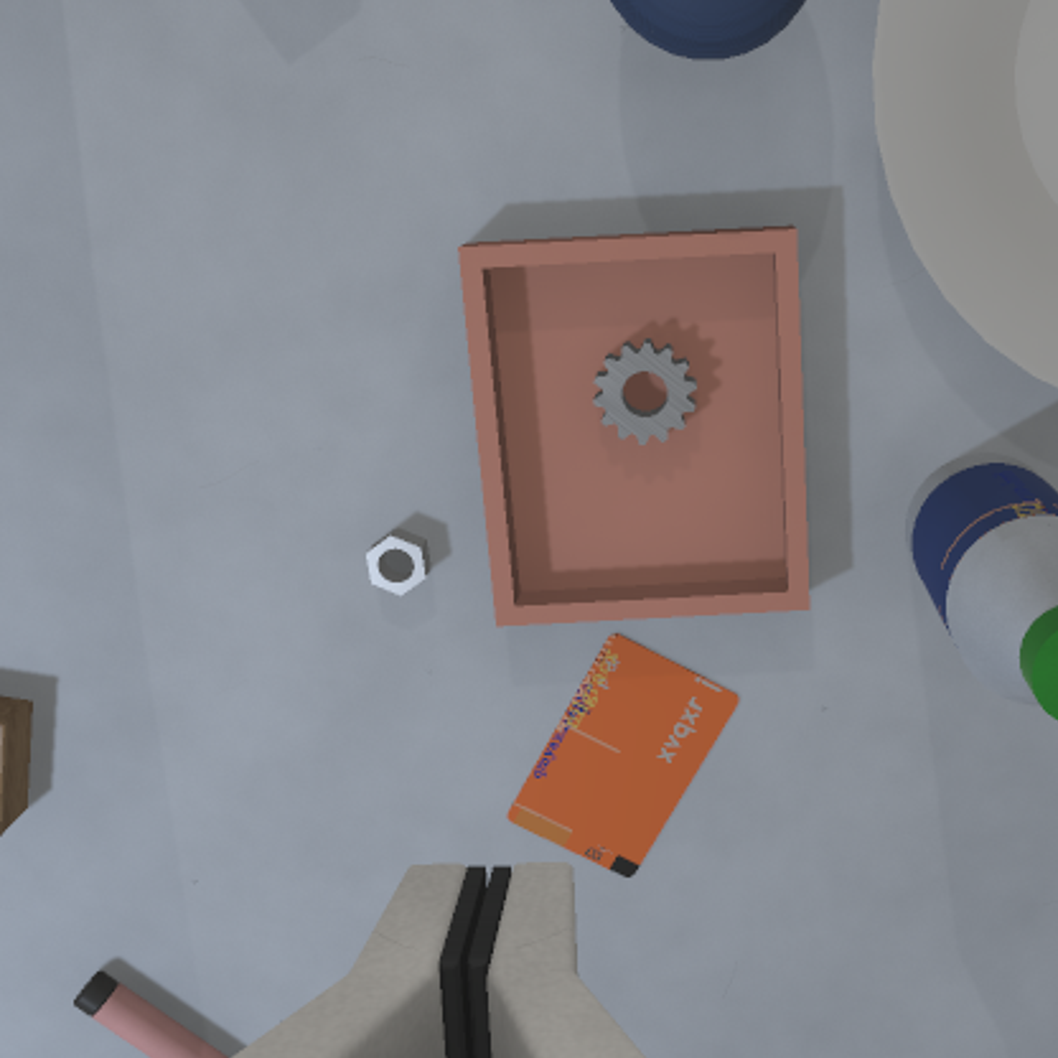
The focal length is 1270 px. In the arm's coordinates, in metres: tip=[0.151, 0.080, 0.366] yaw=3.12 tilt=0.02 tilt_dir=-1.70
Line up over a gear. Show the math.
Gear: pixel (642, 418)
Spot straight below the gripper: (627, 411)
Offset right in the image ≈ 0.004 m
Offset up in the image ≈ -0.003 m
Image right, in the arm's axes = (cos(yaw), sin(yaw)) = (cos(3.12), sin(3.12)) = (-1.000, 0.022)
Image up, in the arm's axes = (-sin(yaw), cos(yaw)) = (-0.022, -1.000)
Move = offset right * image right + offset up * image up = 0.004 * (-1.000, 0.022) + (-0.003) * (-0.022, -1.000) = (-0.004, 0.003) m
New position = tip + move = (0.151, 0.080) + (-0.004, 0.003) = (0.147, 0.083) m
Length of the move = sqrt((-0.004)^2 + 0.003^2) = 0.005 m
Already lined up (within 0.02 m)? 0.005 < 0.02, so yes
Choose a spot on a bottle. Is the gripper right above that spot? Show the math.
Bottle: pixel (1028, 588)
Spot straight below the gripper: (627, 411)
Offset right in the image ≈ 0.113 m
Offset up in the image ≈ -0.032 m
Image right, in the arm's axes = (cos(yaw), sin(yaw)) = (cos(3.12), sin(3.12)) = (-1.000, 0.022)
Image up, in the arm's axes = (-sin(yaw), cos(yaw)) = (-0.022, -1.000)
Move = offset right * image right + offset up * image up = 0.113 * (-1.000, 0.022) + (-0.032) * (-0.022, -1.000) = (-0.112, 0.034) m
New position = tip + move = (0.151, 0.080) + (-0.112, 0.034) = (0.039, 0.114) m
Length of the move = sqrt((-0.112)^2 + 0.034^2) = 0.117 m
Lined up (within 0.02 m)? 0.117 >= 0.02, so no
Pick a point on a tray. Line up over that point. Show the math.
Tray: pixel (606, 492)
Spot straight below the gripper: (627, 411)
Offset right in the image ≈ -0.009 m
Offset up in the image ≈ -0.031 m
Image right, in the arm's axes = (cos(yaw), sin(yaw)) = (cos(3.12), sin(3.12)) = (-1.000, 0.022)
Image up, in the arm's axes = (-sin(yaw), cos(yaw)) = (-0.022, -1.000)
Move = offset right * image right + offset up * image up = -0.009 * (-1.000, 0.022) + (-0.031) * (-0.022, -1.000) = (0.010, 0.031) m
New position = tip + move = (0.151, 0.080) + (0.010, 0.031) = (0.161, 0.111) m
Length of the move = sqrt(0.010^2 + 0.031^2) = 0.033 m
Already lined up (within 0.02 m)? 0.033 >= 0.02, so no
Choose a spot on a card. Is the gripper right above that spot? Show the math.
Card: pixel (621, 756)
Spot straight below the gripper: (627, 411)
Offset right in the image ≈ -0.006 m
Offset up in the image ≈ -0.133 m
Image right, in the arm's axes = (cos(yaw), sin(yaw)) = (cos(3.12), sin(3.12)) = (-1.000, 0.022)
Image up, in the arm's axes = (-sin(yaw), cos(yaw)) = (-0.022, -1.000)
Move = offset right * image right + offset up * image up = -0.006 * (-1.000, 0.022) + (-0.133) * (-0.022, -1.000) = (0.009, 0.133) m
New position = tip + move = (0.151, 0.080) + (0.009, 0.133) = (0.160, 0.213) m
Length of the move = sqrt(0.009^2 + 0.133^2) = 0.133 m
Lined up (within 0.02 m)? 0.133 >= 0.02, so no
